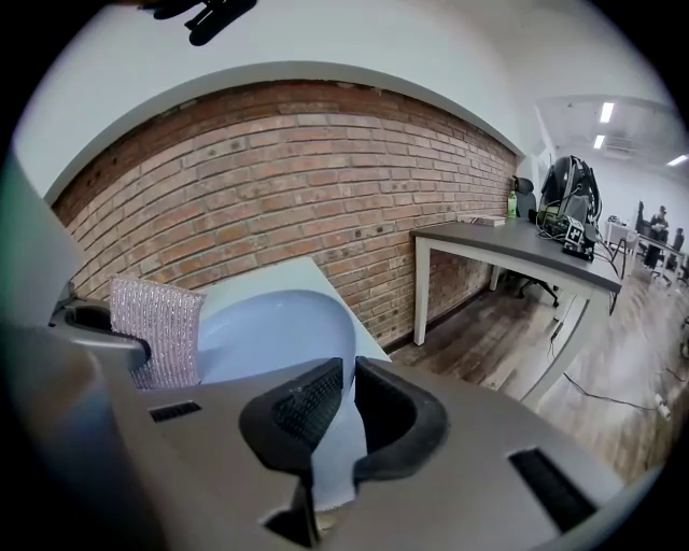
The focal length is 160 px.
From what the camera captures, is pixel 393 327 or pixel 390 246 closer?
pixel 390 246

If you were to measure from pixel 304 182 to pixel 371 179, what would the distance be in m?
0.286

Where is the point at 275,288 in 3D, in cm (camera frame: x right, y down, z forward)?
(-18.7, 3.4, 38.9)

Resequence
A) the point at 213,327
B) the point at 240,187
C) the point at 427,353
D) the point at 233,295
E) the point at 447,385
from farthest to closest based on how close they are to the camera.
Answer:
the point at 427,353
the point at 240,187
the point at 233,295
the point at 213,327
the point at 447,385

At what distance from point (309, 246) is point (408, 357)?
909mm

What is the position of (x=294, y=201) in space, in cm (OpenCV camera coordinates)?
(-19.7, -26.9, 54.1)

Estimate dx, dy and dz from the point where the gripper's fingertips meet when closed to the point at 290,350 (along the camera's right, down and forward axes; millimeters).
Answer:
(-63, 35, 69)

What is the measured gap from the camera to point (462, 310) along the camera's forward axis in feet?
4.039

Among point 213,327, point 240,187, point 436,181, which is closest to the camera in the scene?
point 213,327

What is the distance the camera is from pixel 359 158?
22.70 inches

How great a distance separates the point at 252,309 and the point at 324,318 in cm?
11.5

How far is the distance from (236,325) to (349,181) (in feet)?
2.031

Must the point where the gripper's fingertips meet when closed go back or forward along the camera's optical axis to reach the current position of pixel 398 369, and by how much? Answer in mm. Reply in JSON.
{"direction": "back", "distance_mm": 21}

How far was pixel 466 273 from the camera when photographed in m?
1.138

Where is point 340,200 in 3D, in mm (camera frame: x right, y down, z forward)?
(-32, -297, 604)

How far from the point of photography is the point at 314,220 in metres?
0.590

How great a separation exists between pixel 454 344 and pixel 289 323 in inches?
46.40

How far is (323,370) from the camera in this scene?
0.293 feet

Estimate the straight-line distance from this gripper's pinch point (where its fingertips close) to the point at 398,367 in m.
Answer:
0.042

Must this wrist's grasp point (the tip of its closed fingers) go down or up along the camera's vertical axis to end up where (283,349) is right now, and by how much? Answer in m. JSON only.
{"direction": "down", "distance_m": 0.035}

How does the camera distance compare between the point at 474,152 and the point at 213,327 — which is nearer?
the point at 213,327

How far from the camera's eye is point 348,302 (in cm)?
76.2

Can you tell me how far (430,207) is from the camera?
0.787m

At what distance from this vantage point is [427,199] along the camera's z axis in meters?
0.769

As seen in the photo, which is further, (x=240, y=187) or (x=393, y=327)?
(x=393, y=327)

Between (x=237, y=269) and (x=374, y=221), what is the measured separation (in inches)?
23.12

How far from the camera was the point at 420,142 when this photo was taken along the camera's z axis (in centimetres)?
65.4
